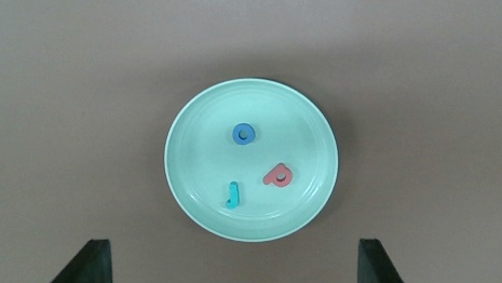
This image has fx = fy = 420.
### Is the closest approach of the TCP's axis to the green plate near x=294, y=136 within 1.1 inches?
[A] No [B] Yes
A

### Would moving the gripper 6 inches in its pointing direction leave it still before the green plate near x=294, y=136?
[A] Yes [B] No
A

